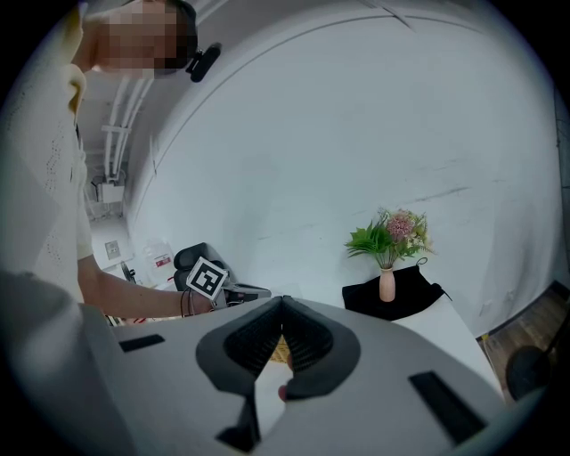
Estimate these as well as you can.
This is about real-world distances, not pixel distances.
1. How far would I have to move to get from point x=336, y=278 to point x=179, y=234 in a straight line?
133.6 cm.
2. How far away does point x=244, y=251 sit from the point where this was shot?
76.0 cm.
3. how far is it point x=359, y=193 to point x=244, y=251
65.3 cm.
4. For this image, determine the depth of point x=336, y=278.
56.7 cm.
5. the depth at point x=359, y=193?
47.0 cm.
